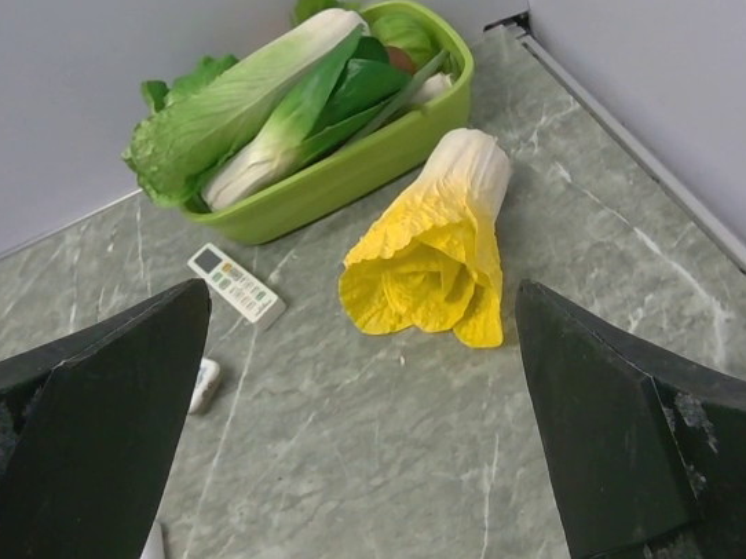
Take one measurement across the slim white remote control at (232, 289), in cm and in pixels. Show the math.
Actual span ≈ 3.4 cm
Opposite edges: (224, 299), (247, 273)
Span in the image = sqrt((247 - 224)^2 + (299 - 273)^2) = 35 px
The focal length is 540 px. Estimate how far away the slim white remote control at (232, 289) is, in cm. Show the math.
Distance from the camera = focal length * actual span / span in the image = 540 * 3.4 / 35 = 52.5 cm
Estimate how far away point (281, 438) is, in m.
0.442
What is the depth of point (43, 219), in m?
0.824
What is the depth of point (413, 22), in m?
0.668
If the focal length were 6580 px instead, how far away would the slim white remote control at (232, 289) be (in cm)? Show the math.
Distance from the camera = focal length * actual span / span in the image = 6580 * 3.4 / 35 = 639.2 cm
